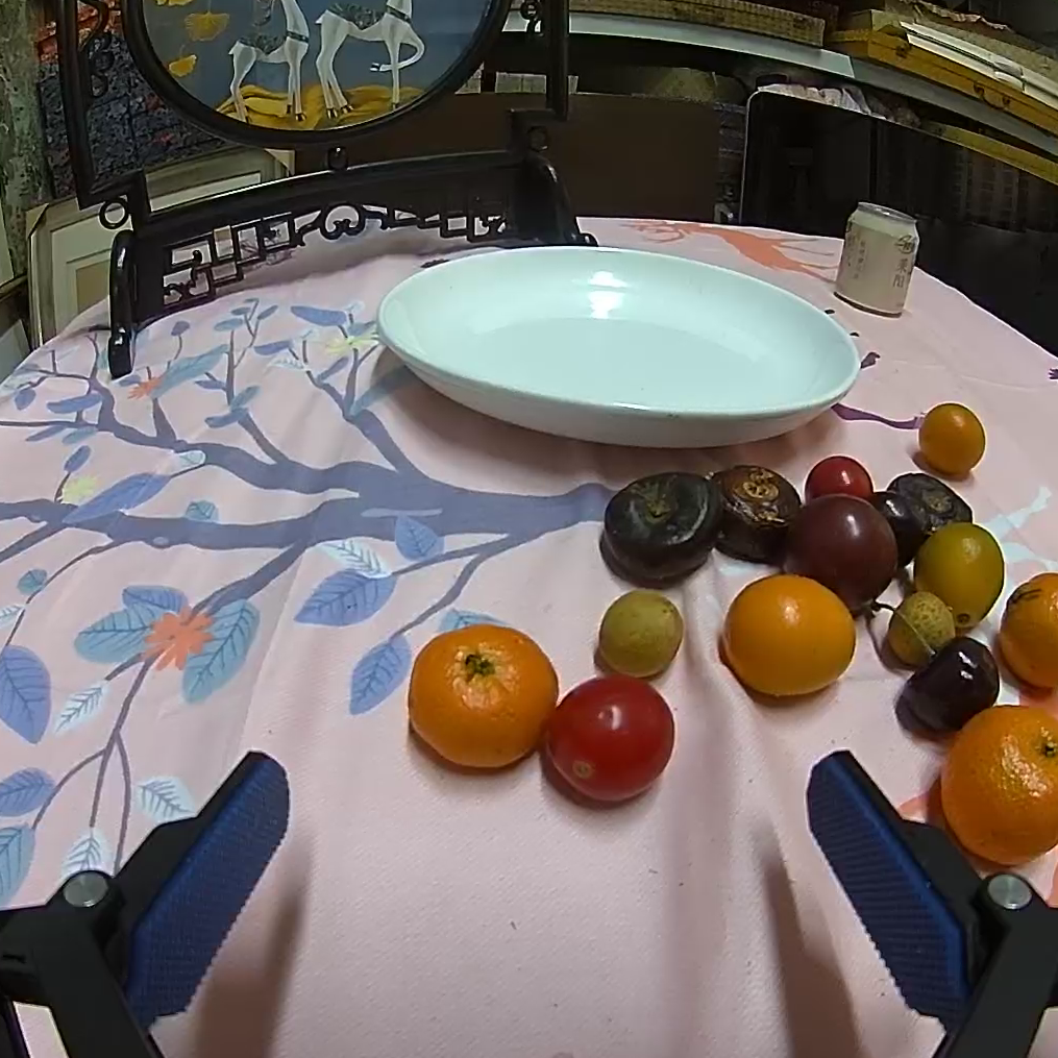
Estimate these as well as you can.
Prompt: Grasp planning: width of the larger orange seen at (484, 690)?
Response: Around 36 millimeters, I'd say.

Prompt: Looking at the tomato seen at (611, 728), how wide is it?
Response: roughly 31 millimeters

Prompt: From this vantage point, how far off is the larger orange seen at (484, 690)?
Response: 151 millimeters or so.

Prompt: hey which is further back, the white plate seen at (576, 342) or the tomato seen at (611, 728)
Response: The white plate is more distant.

